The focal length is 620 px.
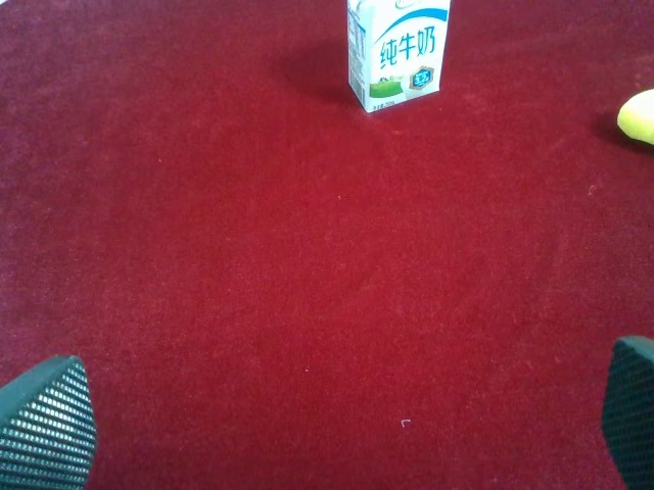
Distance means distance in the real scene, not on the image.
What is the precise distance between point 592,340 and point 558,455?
2.99 inches

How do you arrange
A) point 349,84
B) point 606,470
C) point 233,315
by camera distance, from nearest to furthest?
point 606,470 < point 233,315 < point 349,84

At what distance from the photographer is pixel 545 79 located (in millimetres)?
505

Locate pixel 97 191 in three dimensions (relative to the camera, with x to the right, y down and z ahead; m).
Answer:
(-0.169, -0.040, 0.457)

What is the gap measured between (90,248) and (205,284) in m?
0.088

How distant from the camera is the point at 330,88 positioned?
508 mm

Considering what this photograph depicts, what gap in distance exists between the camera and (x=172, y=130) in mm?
489

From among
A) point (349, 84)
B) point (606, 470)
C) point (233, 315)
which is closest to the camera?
point (606, 470)

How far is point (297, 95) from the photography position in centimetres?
50.5

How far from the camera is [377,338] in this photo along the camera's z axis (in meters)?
0.385

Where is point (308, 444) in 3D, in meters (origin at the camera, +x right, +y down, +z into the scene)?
(-0.012, 0.111, 0.351)

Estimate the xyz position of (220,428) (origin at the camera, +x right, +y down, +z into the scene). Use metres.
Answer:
(-0.063, 0.104, 0.358)

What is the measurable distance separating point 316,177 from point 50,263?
19.2cm

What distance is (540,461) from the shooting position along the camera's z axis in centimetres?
34.1

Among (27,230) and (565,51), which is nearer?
(27,230)

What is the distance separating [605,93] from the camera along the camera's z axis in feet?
1.620

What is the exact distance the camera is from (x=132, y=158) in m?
0.474

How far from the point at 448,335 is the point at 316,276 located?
0.093 m

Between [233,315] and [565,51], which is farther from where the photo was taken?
[565,51]

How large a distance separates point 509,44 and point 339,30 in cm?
14.5

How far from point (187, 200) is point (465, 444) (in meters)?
0.250

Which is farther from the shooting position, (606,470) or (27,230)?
(27,230)

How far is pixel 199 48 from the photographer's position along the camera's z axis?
540 mm
